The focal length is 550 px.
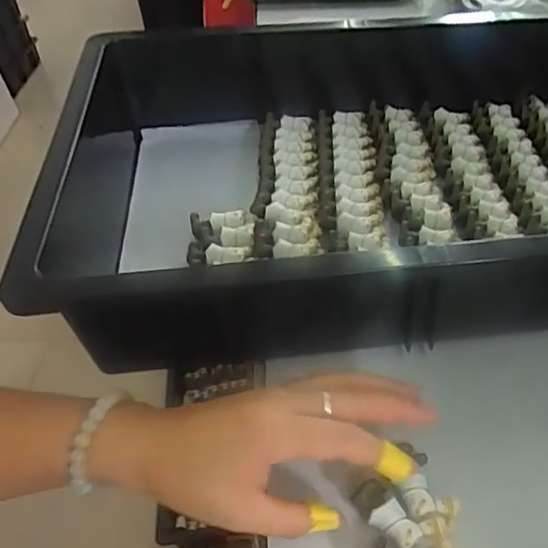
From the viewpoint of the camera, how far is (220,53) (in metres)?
0.522

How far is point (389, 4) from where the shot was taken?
0.796 m

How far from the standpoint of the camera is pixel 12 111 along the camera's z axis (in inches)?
95.44

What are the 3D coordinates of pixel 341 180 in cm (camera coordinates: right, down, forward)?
(5.6, -7.4, 45.8)

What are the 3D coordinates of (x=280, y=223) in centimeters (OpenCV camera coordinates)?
(0.7, -3.6, 42.8)

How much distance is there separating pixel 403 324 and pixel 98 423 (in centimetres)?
17.8

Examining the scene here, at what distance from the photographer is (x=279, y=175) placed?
18.59 inches

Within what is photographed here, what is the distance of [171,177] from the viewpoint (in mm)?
541

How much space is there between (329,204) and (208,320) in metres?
0.176

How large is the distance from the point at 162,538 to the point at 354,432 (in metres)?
0.894

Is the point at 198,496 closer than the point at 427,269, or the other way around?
the point at 198,496

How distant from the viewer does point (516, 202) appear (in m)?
0.425

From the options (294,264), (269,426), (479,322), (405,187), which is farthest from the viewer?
(405,187)

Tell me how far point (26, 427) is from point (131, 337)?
0.228 feet

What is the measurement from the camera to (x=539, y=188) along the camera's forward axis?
0.435 metres

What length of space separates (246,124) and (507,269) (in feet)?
1.117

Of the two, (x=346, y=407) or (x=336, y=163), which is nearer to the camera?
(x=346, y=407)

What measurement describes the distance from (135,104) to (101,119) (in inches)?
1.40

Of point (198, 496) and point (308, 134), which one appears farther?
point (308, 134)

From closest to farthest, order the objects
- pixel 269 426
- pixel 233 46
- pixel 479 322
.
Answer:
1. pixel 269 426
2. pixel 479 322
3. pixel 233 46

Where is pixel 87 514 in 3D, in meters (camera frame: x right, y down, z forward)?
(-0.271, 0.355, 0.823)

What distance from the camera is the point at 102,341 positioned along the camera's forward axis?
1.100 feet

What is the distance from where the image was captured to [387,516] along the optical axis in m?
0.263
